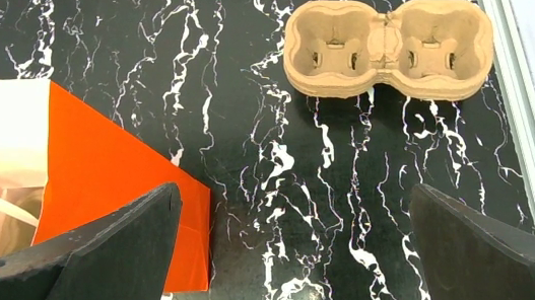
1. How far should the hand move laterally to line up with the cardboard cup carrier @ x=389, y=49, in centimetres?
right: 9.7
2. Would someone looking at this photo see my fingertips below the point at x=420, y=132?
yes
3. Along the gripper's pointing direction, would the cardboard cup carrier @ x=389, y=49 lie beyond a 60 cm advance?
no
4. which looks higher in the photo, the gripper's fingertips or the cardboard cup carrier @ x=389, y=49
the cardboard cup carrier @ x=389, y=49
